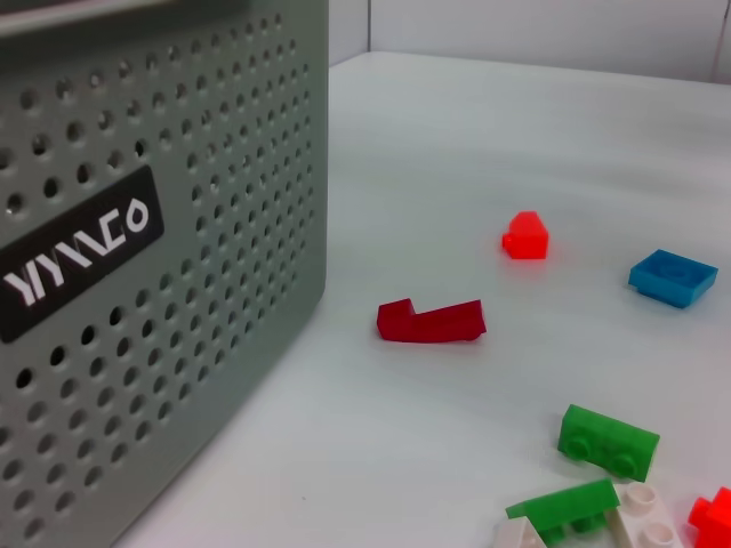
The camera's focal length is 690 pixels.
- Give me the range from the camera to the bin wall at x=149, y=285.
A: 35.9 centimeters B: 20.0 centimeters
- B
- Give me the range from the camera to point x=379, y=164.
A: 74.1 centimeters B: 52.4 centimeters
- B
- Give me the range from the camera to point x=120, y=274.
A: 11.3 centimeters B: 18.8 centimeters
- B
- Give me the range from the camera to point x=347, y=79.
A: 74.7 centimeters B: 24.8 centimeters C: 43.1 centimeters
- A
